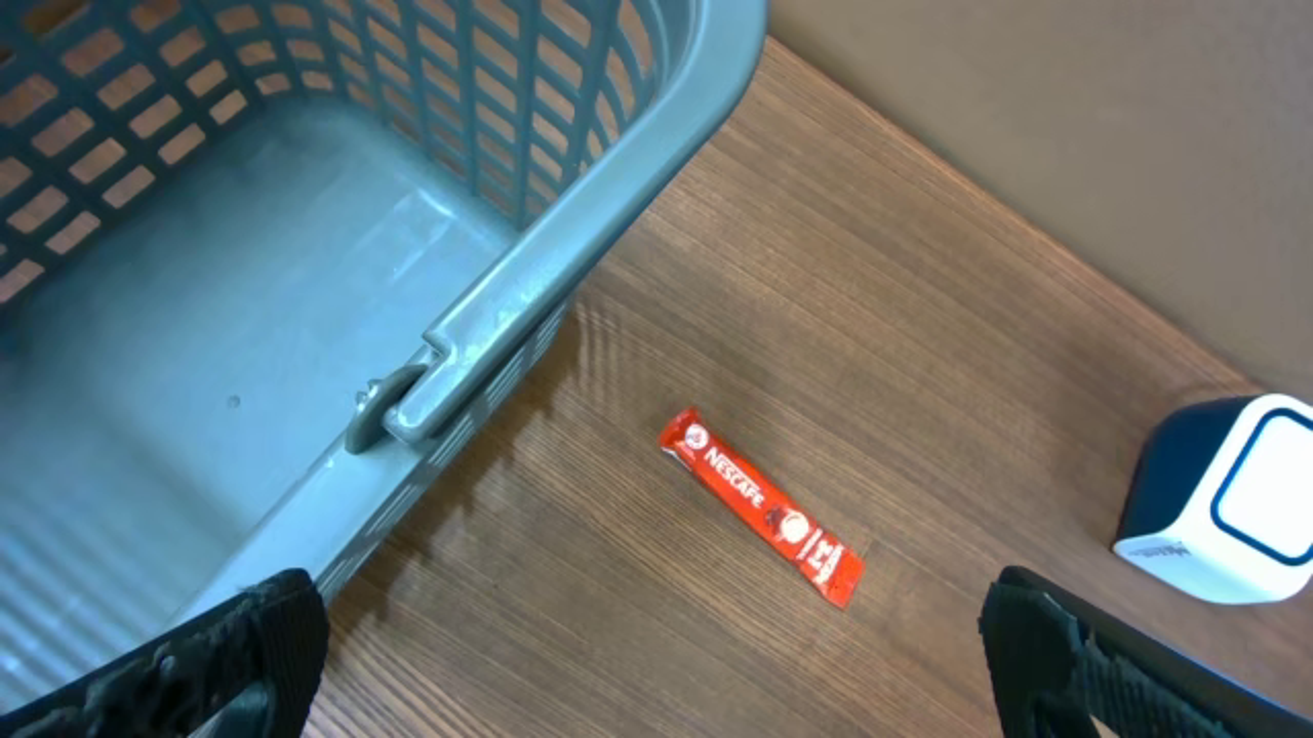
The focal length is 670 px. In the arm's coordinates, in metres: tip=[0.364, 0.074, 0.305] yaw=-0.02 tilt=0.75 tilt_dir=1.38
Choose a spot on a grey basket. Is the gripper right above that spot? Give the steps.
Grey basket: at (325, 183)
Going straight down, the gripper lands at: (573, 570)
Error right in the picture ≈ -0.162 m
Error up in the picture ≈ 0.225 m
Picture right, in the arm's axes = (cos(yaw), sin(yaw)) = (cos(-0.02), sin(-0.02)) = (1.000, -0.020)
Picture up, in the arm's axes = (-sin(yaw), cos(yaw)) = (0.020, 1.000)
Move = error right × picture right + error up × picture up = -0.162 × (1.000, -0.020) + 0.225 × (0.020, 1.000) = (-0.158, 0.228) m
Goal = tip + move = (0.364, 0.074) + (-0.158, 0.228) = (0.206, 0.302) m
Length of the move = √((-0.158)² + 0.228²) = 0.277 m
Lined up (within 0.02 m)? 0.277 ≥ 0.02, so no
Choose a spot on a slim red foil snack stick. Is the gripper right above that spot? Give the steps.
Slim red foil snack stick: at (827, 562)
Going straight down, the gripper lands at: (573, 570)
Error right in the picture ≈ 0.158 m
Error up in the picture ≈ 0.005 m
Picture right, in the arm's axes = (cos(yaw), sin(yaw)) = (cos(-0.02), sin(-0.02)) = (1.000, -0.020)
Picture up, in the arm's axes = (-sin(yaw), cos(yaw)) = (0.020, 1.000)
Move = error right × picture right + error up × picture up = 0.158 × (1.000, -0.020) + 0.005 × (0.020, 1.000) = (0.158, 0.002) m
Goal = tip + move = (0.364, 0.074) + (0.158, 0.002) = (0.522, 0.076) m
Length of the move = √(0.158² + 0.002²) = 0.158 m
Lined up (within 0.02 m)? 0.158 ≥ 0.02, so no
